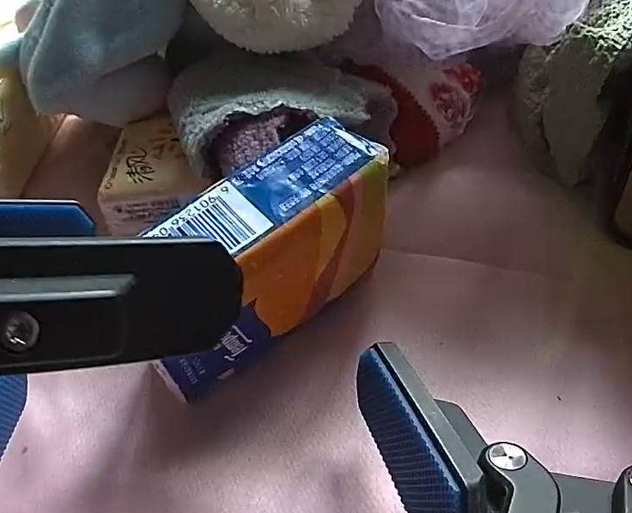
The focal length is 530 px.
Question: Estimate, in the real 3D scene, the distance from the spot at pixel (477, 24) to the blue tissue pack @ (280, 222).
Answer: 8.1 cm

Question: How far does the blue tissue pack @ (280, 222) lie from the point of view of this shot?
Answer: 11.7 cm

Question: Work out whether the spot at pixel (134, 477) or the spot at pixel (574, 280) is the more distant one.
Answer: the spot at pixel (574, 280)

Question: What's the range from the camera to the spot at pixel (56, 93)?
Answer: 16.7 cm

Question: what is distance of the spot at pixel (323, 246) to the camera
Answer: 12.8 cm

Question: Which lies at the greater depth: the spot at pixel (471, 196) or the spot at pixel (330, 338)?
Answer: the spot at pixel (471, 196)

Question: How far is the spot at pixel (477, 24) from me, looking through this camera?
Answer: 13.5 cm

